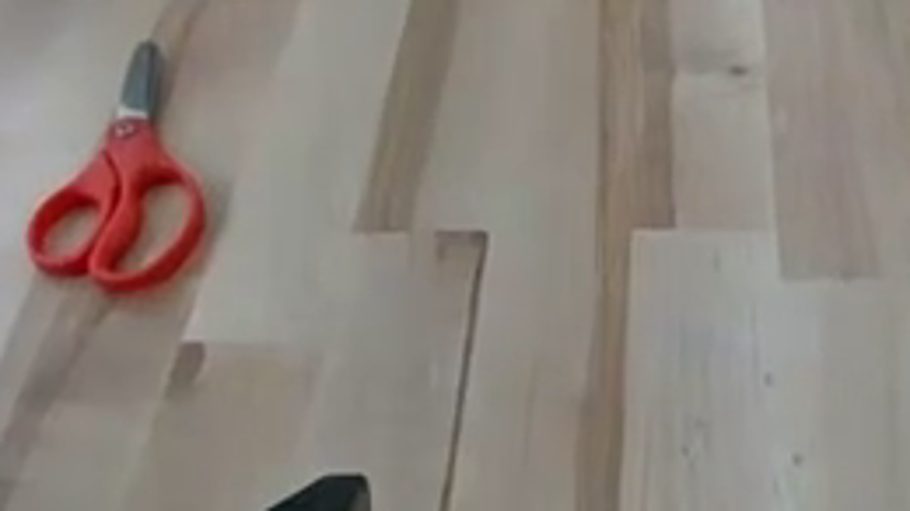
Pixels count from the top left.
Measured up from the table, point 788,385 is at 0 mm.
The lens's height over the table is 252 mm.
